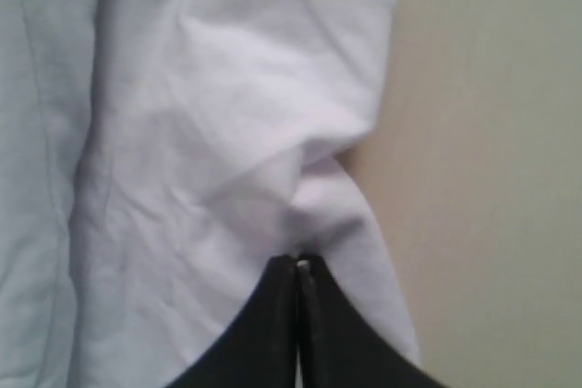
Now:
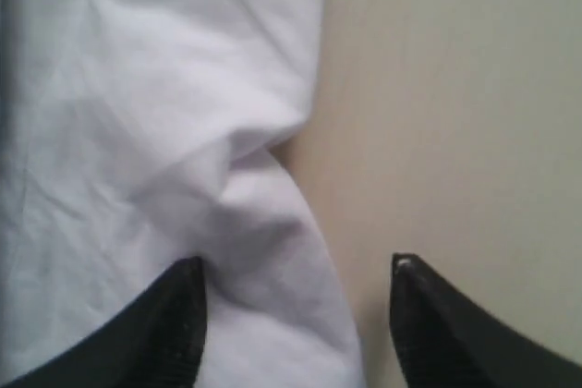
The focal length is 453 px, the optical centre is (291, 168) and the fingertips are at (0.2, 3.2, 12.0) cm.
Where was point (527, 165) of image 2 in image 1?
out of view
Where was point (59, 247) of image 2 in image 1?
[137, 246]
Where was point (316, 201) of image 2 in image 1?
[376, 204]
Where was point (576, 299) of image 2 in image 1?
out of view
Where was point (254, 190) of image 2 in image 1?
[322, 194]
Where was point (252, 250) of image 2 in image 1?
[316, 251]
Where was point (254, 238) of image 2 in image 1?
[319, 238]
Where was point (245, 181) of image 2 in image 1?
[313, 185]
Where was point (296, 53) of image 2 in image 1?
[365, 67]
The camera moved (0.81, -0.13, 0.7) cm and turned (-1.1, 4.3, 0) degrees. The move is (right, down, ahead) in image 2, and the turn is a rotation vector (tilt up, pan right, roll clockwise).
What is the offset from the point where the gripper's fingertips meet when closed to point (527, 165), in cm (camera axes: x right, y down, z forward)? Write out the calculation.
Match in image 1: out of view, so can't triangulate
Estimated depth ≈ 12.4 cm
Right of the camera = (x - centre x) · depth / focal length = (527 - 291) · 12.4 / 453 = 6.5 cm
Down from the camera = (y - centre y) · depth / focal length = (165 - 168) · 12.4 / 453 = -0.1 cm
Offset = (right, down, depth) - fingertips = (6.5, -0.1, 12.4) - (0.2, 3.2, 12.0) = (6.3, -3.3, 0.4) cm
Between the fingers? no
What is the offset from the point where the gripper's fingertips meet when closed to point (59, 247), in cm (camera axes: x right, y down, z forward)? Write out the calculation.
Match in image 1: (137, 246)
Lens distortion: small
Without the rotation = (137, 246) rotated by (1.1, -4.3, 0) degrees = (99, 239)
Parallax in x = 99 - 59 = 40 px
Pixels from centre = 99 - 291 = -192 px
Depth = (focal length · move right - pixels from centre · move ahead) / parallax = (453 · 0.81 - (-192) · 0.7) / 40 = (366.93 - (-134.4)) / 40 = 501.33 / 40 = 12.5 cm
Right of the camera = (x - centre x) · depth / focal length = (59 - 291) · 12.5 / 453 = -6.4 cm
Down from the camera = (y - centre y) · depth / focal length = (247 - 168) · 12.5 / 453 = 2.2 cm
Offset = (right, down, depth) - fingertips = (-6.4, 2.2, 12.5) - (0.2, 3.2, 12.0) = (-6.6, -1.0, 0.5) cm
Between the fingers? no
